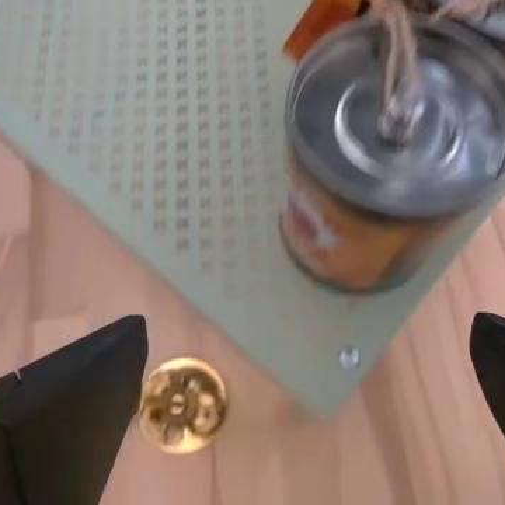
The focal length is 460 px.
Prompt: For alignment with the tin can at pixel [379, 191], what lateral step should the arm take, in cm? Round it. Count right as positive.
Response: 2

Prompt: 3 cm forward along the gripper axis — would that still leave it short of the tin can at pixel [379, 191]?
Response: Yes.

